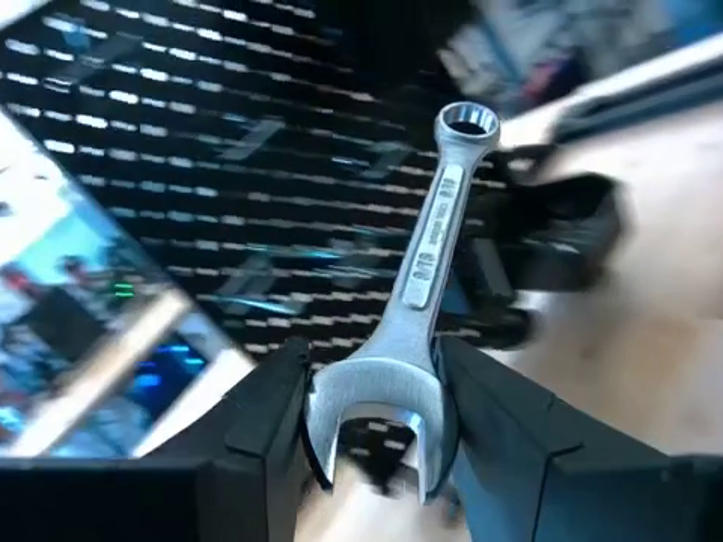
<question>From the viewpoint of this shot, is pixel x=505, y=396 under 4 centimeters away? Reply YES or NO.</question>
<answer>NO</answer>
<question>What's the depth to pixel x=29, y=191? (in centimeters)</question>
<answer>approx. 324.2 centimeters</answer>
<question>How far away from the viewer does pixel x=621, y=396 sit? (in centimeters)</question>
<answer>approx. 35.6 centimeters</answer>
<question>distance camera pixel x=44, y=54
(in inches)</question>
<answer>approx. 10.4 inches</answer>
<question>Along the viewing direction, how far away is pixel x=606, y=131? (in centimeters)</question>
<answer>approx. 67.3 centimeters</answer>
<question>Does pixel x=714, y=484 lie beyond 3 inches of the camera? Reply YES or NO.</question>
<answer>NO</answer>
